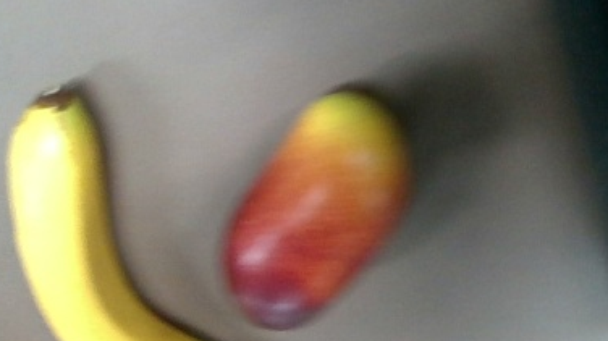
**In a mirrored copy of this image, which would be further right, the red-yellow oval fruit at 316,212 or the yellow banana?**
the yellow banana

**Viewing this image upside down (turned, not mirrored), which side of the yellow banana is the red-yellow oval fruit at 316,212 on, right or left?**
left

